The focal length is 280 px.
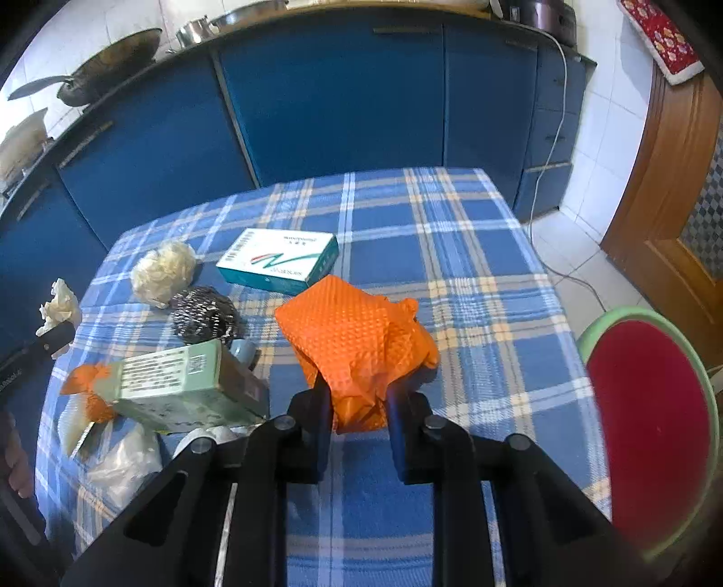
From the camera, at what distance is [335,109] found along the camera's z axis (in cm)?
44.6

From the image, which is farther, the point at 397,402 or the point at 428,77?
the point at 428,77

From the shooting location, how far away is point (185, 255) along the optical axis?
0.689 ft

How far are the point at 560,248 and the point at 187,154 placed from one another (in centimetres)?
125.7

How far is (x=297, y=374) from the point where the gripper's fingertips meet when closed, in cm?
4.9

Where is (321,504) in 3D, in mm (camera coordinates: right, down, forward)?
(-19, 104, 111)

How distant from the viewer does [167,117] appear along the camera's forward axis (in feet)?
1.037

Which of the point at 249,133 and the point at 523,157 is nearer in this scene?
the point at 249,133

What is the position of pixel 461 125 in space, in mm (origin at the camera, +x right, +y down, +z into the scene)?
(259, -438, 568)

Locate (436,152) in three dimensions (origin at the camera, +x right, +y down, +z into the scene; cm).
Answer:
(19.6, -36.7, 60.9)

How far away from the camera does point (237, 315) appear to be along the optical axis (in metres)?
0.171

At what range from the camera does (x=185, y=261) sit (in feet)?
0.682

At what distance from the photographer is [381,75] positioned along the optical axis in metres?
0.417

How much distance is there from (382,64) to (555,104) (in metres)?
0.679

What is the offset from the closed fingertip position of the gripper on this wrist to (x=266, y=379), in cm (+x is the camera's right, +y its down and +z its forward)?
(-5.7, 1.3, 3.0)

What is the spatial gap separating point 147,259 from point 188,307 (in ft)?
0.267

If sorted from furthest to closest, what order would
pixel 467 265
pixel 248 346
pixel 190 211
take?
pixel 190 211
pixel 467 265
pixel 248 346

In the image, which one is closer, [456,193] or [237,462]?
[237,462]

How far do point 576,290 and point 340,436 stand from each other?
3.400 ft

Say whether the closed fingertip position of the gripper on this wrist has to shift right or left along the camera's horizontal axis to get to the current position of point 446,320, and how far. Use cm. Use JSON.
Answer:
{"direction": "right", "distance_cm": 5.3}

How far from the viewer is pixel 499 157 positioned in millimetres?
696

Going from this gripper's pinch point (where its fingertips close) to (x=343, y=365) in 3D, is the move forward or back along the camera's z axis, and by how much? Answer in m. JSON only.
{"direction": "back", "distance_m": 0.029}

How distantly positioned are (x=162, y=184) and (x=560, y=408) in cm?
62.9

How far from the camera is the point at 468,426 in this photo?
125mm

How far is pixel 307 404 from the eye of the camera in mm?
85

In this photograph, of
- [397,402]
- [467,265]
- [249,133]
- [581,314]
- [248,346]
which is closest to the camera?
[397,402]

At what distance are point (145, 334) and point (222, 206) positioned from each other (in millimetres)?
183
